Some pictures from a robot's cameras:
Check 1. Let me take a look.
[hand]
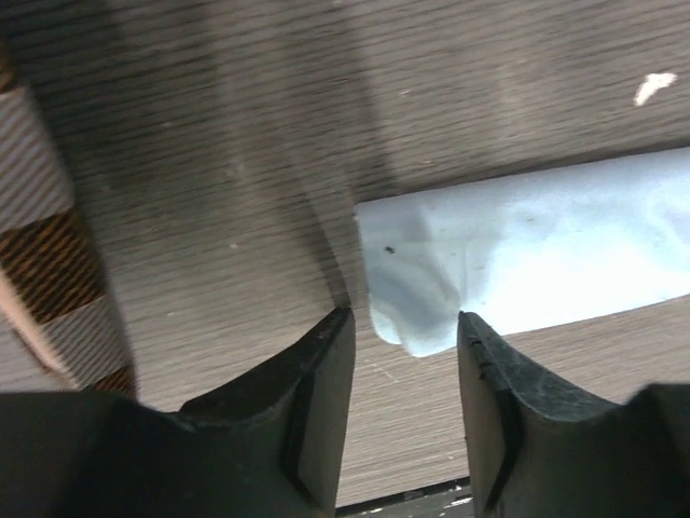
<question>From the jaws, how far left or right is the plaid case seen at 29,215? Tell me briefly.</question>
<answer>Something like 4.9 cm left.</answer>
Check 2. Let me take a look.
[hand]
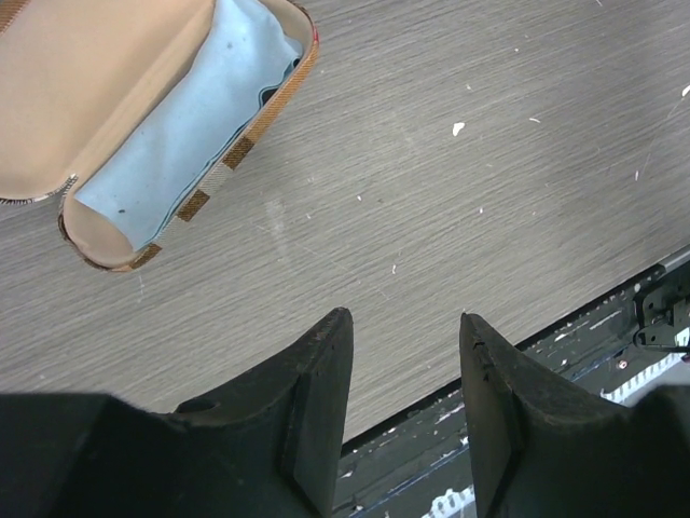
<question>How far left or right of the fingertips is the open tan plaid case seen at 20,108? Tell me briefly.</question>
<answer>Around 16.5 cm left.</answer>
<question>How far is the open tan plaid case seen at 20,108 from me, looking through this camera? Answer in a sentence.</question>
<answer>Its depth is about 19.8 cm.</answer>
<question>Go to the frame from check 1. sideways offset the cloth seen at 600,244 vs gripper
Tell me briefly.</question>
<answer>Something like 6.0 cm right.</answer>
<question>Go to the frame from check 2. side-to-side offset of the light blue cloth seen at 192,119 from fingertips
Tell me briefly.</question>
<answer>Close to 10.5 cm left.</answer>
